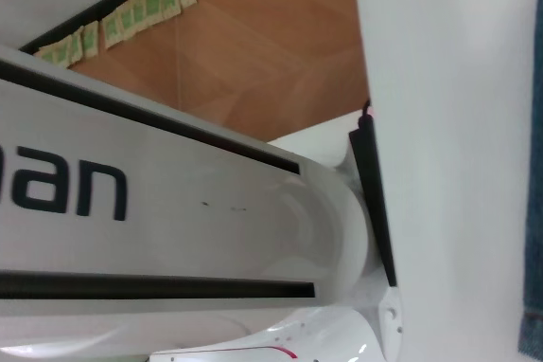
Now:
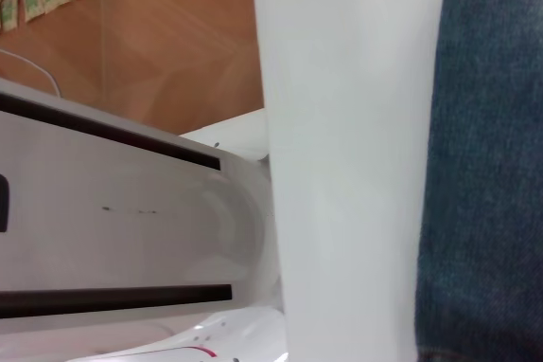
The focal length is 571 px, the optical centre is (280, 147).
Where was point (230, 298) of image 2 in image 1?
[313, 295]
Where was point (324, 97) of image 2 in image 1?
[428, 79]
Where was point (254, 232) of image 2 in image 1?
[334, 235]
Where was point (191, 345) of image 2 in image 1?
[272, 345]
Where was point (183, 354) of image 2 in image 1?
[265, 354]
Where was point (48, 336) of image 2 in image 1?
[159, 320]
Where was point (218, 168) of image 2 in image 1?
[297, 172]
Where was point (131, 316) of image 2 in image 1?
[229, 305]
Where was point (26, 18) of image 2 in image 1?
[107, 46]
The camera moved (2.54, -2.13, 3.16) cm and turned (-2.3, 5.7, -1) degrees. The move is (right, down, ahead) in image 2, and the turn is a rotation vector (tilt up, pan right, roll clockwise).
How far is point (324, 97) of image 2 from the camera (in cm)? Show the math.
Same point in image 1: (428, 79)
Lens distortion: small
Corrected for the turn = (428, 79) rotated by (2.3, -5.7, 1) degrees = (371, 59)
Shift in x = 371 - 324 = 47 px
Pixels from centre = 371 - 280 = 91 px
Depth = (focal length * move right - pixels from centre * move ahead) / shift = (571 * 2.54 - 91 * 3.16) / 47 = (1450.34 - 287.56) / 47 = 1162.78 / 47 = 24.7 cm
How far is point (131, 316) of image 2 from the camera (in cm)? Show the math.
Same point in image 1: (229, 305)
Lens distortion: small
Corrected for the turn = (229, 305) rotated by (2.3, -5.7, 1) degrees = (169, 281)
Shift in x = 169 - 131 = 38 px
Pixels from centre = 169 - 280 = -111 px
Depth = (focal length * move right - pixels from centre * move ahead) / shift = (571 * 2.54 - (-111) * 3.16) / 38 = (1450.34 - (-350.76)) / 38 = 1801.1 / 38 = 47.4 cm
